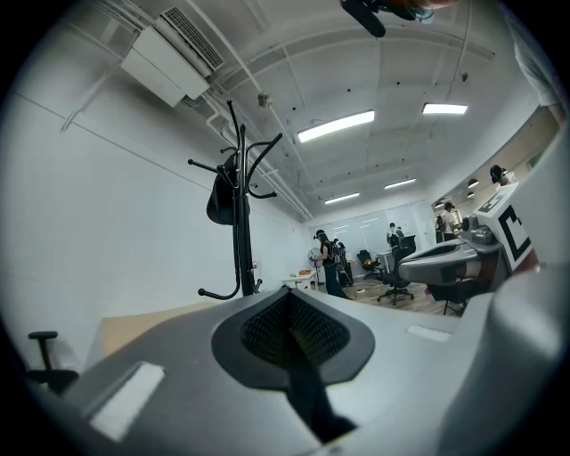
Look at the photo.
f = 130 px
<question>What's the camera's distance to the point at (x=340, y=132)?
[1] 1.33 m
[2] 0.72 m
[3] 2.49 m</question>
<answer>3</answer>
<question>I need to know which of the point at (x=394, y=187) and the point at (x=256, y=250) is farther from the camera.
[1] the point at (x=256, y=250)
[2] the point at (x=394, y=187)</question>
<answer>2</answer>
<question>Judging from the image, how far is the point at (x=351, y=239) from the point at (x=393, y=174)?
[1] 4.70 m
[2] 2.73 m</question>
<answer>2</answer>
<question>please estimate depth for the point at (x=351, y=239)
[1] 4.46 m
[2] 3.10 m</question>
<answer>1</answer>
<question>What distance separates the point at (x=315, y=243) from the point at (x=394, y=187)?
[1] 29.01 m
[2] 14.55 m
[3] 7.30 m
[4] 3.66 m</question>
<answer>4</answer>
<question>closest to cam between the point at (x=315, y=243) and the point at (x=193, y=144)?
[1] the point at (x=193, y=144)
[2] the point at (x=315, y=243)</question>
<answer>1</answer>
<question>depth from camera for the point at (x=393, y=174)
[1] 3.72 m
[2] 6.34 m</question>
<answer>1</answer>
